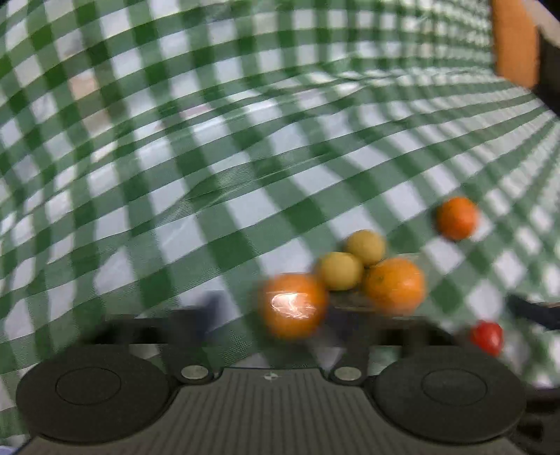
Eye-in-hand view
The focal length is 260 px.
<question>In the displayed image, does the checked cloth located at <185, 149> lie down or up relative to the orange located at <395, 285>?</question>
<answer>Up</answer>
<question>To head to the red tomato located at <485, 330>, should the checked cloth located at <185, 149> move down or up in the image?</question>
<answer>Down</answer>
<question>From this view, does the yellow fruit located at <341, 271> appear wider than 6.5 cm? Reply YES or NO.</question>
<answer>NO</answer>
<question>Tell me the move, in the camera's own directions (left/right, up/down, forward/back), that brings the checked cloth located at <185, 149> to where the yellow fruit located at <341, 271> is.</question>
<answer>12.5 cm right, then 10.4 cm down, then 7.9 cm back</answer>
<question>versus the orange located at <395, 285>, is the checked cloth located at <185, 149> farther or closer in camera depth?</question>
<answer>Farther</answer>
